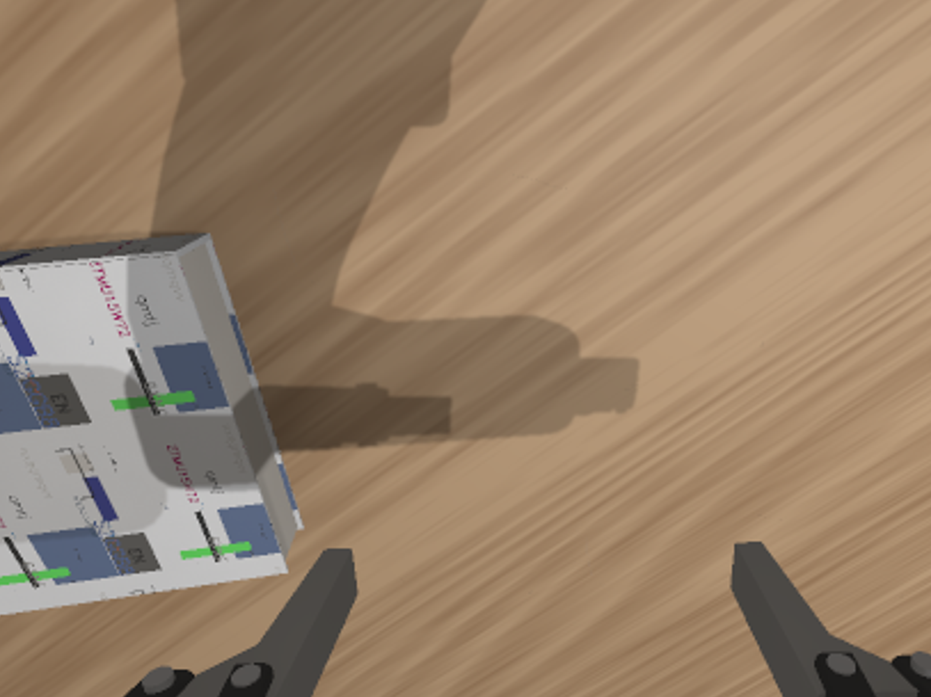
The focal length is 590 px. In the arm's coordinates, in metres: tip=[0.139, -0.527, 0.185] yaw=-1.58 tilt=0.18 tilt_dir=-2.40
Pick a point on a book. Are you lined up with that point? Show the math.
Book: at (113, 428)
Where the gripper would land: (511, 389)
Gap right in the picture ~ -0.131 m
Gap up in the picture ~ 0.009 m (as if seen from straight overhead; perspective puts the point's pixel below the landing spot)
Picture right, in the arm's axes = (cos(yaw), sin(yaw)) = (cos(-1.58), sin(-1.58)) = (-0.009, -1.000)
Picture up, in the arm's axes = (-sin(yaw), cos(yaw)) = (1.000, -0.009)
Move = gap right * picture right + gap up * picture up = -0.131 * (-0.009, -1.000) + 0.009 * (1.000, -0.009) = (0.010, 0.131) m
Goal = tip + move = (0.139, -0.527) + (0.010, 0.131) = (0.149, -0.396) m
Distance to move = sqrt(0.010**2 + 0.131**2) = 0.131 m
Lined up (within 0.02 m)? 0.131 >= 0.02, so no
